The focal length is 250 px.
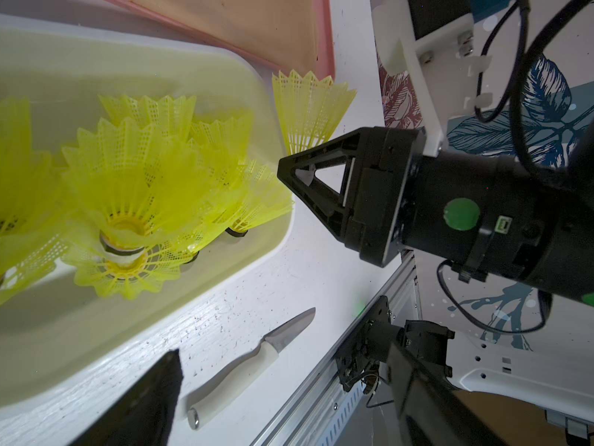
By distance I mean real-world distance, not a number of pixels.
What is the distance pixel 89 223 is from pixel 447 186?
18.9 cm

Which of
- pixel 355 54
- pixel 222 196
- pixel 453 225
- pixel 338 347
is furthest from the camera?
pixel 355 54

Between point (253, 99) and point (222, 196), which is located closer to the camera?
point (222, 196)

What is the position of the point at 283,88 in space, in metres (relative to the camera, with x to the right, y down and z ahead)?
(-0.010, -0.087, 0.169)

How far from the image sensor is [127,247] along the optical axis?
0.460 feet

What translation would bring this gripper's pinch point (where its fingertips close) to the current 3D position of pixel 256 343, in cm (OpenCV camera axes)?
(-4.4, 8.2, 19.6)

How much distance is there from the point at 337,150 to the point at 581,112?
23.23 inches

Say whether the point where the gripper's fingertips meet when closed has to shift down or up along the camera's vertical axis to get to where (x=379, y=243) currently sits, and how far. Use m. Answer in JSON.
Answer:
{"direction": "up", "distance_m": 0.039}

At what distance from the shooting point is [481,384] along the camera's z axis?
1.114 ft

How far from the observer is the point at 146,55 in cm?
15.4

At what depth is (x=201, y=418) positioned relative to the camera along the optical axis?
21.9cm

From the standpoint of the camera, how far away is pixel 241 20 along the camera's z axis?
27.1 cm

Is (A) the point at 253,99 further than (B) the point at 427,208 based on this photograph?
Yes

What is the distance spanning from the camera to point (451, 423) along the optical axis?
0.214 ft

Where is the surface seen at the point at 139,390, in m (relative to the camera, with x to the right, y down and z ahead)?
(-0.046, 0.046, 0.072)

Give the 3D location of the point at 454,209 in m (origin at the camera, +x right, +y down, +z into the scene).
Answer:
(0.075, -0.006, 0.122)

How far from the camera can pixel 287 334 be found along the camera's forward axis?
32.6 centimetres

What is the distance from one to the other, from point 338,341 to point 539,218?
1.194 feet

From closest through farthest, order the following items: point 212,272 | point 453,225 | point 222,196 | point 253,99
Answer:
point 453,225 < point 222,196 < point 212,272 < point 253,99

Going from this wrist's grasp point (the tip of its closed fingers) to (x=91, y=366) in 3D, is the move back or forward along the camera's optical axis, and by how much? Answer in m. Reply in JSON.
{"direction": "forward", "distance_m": 0.030}

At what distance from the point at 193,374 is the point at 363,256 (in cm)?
20.4

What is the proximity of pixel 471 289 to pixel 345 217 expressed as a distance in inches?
27.00

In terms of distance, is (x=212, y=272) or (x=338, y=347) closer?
(x=212, y=272)

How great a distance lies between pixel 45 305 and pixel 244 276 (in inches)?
6.35

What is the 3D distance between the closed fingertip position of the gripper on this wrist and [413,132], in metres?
0.11

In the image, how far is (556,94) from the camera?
0.47 m

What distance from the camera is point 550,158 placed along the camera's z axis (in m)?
0.50
